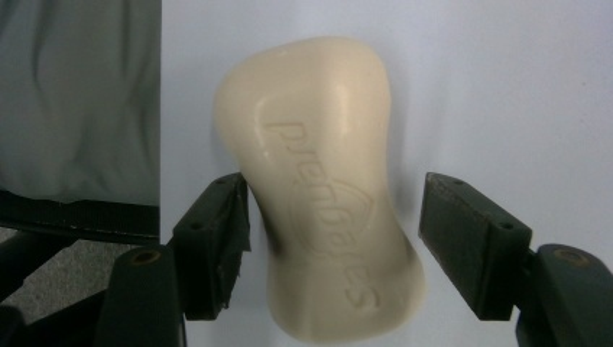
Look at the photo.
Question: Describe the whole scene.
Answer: A cream-coloured bar of soap with raised lettering lies on a plain white surface, between the black fingers of a gripper. To the left, beyond the edge of the surface, there is greyish-green material, a dark frame and a speckled grey floor.

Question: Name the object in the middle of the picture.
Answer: A bar of soap

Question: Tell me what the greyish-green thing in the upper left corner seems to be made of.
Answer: Fabric

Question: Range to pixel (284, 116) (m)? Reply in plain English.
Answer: I'd estimate 0.082 m.

